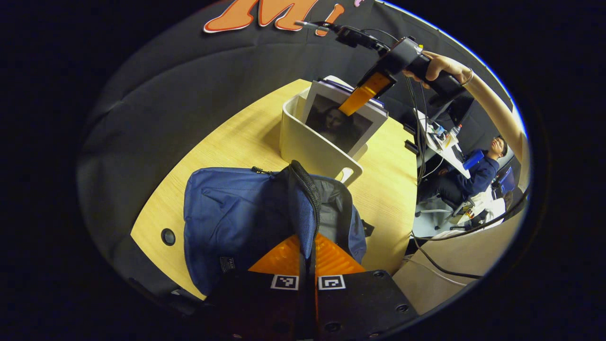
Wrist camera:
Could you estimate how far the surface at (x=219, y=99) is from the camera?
36.3 cm
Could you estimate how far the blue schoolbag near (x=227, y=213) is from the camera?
27.0 cm
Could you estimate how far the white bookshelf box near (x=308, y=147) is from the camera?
34.3 cm
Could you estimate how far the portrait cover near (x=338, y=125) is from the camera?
26.7 cm
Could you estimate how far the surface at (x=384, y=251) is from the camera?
35.0 cm
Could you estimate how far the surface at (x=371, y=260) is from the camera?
33.1 cm
